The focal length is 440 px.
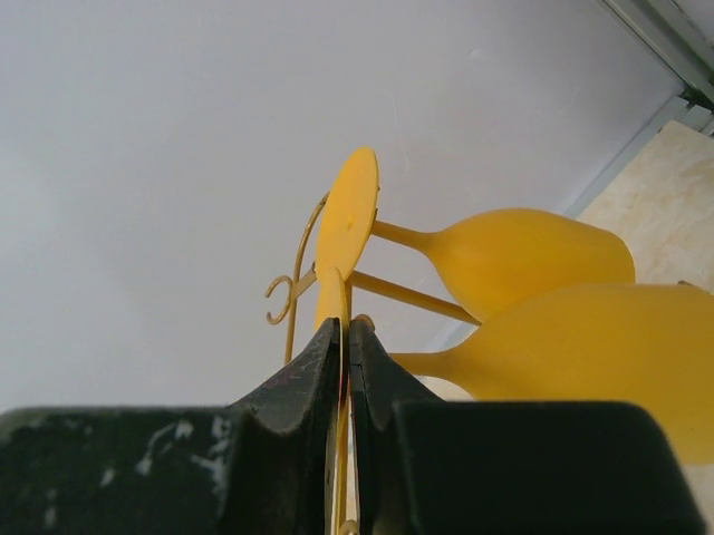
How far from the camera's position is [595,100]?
0.465 m

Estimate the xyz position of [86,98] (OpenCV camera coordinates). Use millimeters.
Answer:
(-241, -154, 386)

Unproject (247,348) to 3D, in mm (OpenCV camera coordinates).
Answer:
(-153, 108, 609)

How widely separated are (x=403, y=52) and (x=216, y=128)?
0.626 ft

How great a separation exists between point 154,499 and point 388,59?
436 mm

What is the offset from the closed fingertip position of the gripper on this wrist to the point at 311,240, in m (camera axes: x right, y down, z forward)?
(-0.049, -0.057, 0.366)

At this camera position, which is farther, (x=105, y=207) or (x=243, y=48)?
(x=105, y=207)

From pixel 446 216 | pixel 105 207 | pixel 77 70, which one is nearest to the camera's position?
pixel 77 70

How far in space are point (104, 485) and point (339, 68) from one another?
42.6cm

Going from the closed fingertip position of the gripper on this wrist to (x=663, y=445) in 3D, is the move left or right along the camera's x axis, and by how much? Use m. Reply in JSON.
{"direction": "right", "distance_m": 0.028}

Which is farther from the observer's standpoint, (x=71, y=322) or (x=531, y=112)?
(x=71, y=322)

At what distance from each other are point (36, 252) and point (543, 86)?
0.567 metres

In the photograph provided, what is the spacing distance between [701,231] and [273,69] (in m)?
0.419

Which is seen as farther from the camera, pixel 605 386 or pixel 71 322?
pixel 71 322

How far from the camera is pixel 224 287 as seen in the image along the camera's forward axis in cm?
53.8

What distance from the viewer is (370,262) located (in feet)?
1.824

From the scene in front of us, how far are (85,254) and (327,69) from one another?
33.0cm

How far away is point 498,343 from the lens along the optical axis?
0.601ft

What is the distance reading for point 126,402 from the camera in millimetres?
637

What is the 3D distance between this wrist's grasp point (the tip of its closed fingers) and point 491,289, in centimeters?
10.4

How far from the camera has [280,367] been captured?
645 millimetres

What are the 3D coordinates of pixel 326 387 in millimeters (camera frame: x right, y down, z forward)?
(-7, 25, 94)

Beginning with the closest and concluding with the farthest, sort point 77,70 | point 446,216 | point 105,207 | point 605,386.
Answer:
point 605,386 → point 77,70 → point 105,207 → point 446,216

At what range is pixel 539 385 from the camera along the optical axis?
17.0 cm

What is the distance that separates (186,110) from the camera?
406 mm

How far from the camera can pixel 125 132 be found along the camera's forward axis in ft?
1.338

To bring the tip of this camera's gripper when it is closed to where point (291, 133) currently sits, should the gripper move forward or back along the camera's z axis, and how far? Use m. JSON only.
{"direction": "forward", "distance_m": 0.286}
